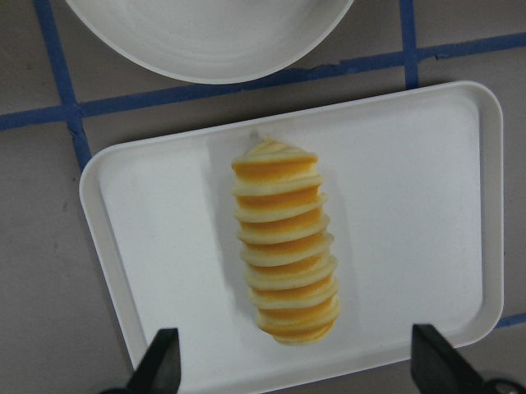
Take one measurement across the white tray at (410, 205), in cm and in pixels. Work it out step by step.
Actual size ≈ 31.0 cm
Edge pixels: (106, 284), (503, 210)
Size in the image = √((503 − 106)² + (284 − 210)²) = 404 px
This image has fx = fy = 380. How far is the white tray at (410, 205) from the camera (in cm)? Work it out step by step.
Distance = focal length × actual size ÷ size in the image = 380 × 31.0 ÷ 404 = 29.2 cm
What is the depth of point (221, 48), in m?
0.25
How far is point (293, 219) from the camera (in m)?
0.25
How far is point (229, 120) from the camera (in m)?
0.27
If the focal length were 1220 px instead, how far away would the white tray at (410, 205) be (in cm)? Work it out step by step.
Distance = focal length × actual size ÷ size in the image = 1220 × 31.0 ÷ 404 = 93.6 cm
